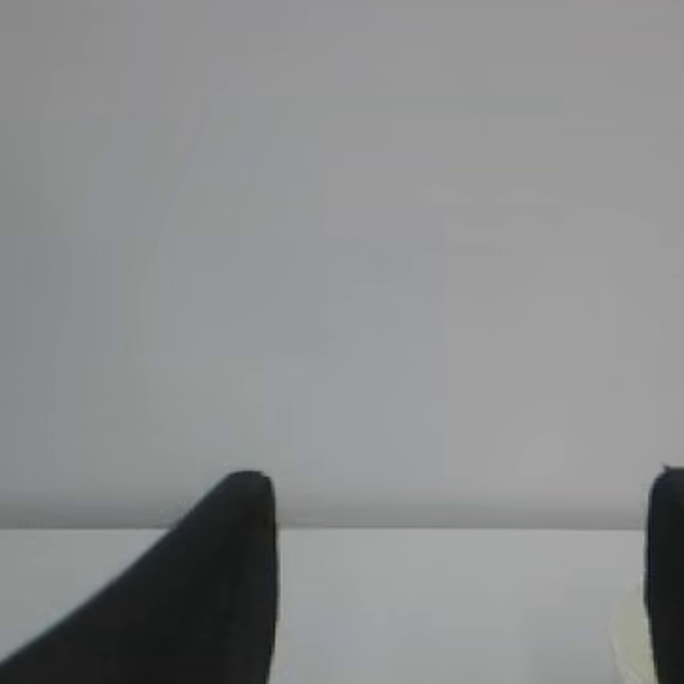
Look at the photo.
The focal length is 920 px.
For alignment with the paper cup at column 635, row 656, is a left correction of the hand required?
No.
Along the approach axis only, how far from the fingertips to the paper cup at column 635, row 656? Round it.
23 cm.
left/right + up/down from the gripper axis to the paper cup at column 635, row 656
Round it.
8 cm to the right, 22 cm down.
